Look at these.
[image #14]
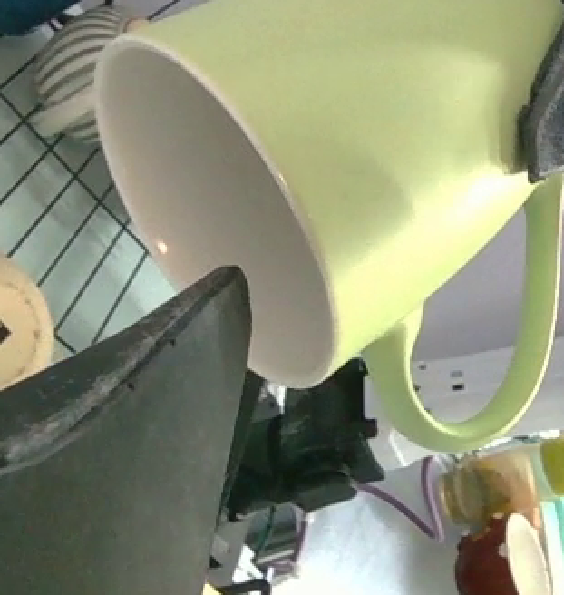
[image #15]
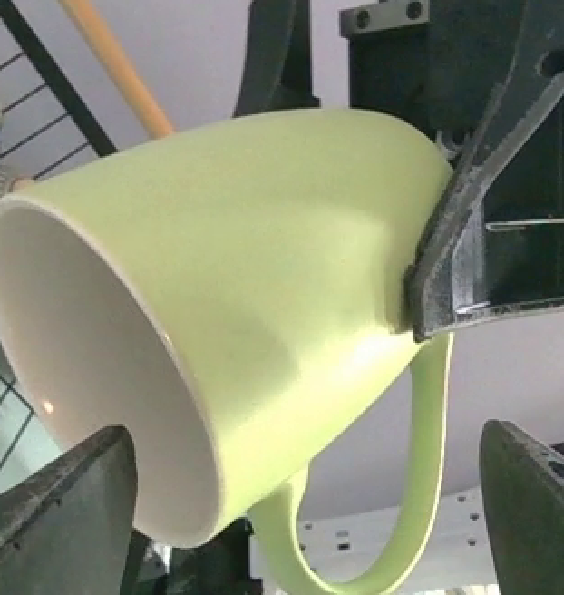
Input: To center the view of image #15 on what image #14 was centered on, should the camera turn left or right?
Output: Left
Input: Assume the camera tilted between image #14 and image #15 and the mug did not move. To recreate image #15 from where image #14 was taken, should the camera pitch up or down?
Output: Up
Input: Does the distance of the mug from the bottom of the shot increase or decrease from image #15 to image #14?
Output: Increase
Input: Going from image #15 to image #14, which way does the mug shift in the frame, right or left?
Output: Right
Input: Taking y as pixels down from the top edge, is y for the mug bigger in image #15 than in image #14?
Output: Yes
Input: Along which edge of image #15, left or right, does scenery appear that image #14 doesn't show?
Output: Right
